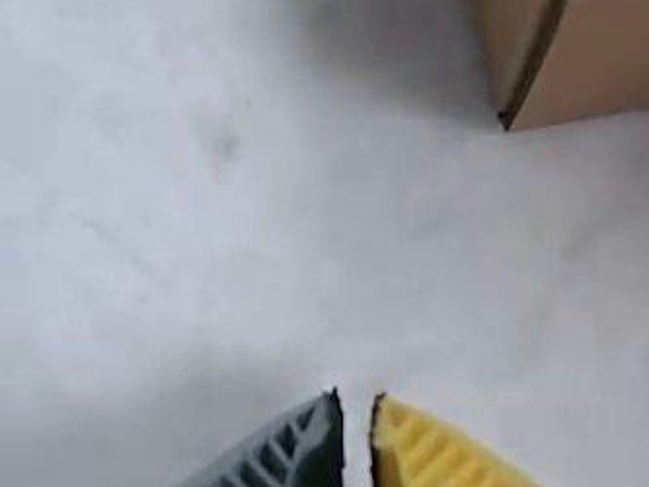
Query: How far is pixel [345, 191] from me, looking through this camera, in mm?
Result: The depth is 153 millimeters.
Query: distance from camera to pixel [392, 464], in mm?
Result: Somewhere near 114 millimeters.
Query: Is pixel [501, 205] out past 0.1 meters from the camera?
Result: yes
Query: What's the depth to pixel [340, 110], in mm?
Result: Looks like 156 millimeters.
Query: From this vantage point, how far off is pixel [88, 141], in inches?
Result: It's about 6.2 inches away.
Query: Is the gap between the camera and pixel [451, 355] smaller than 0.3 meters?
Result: yes
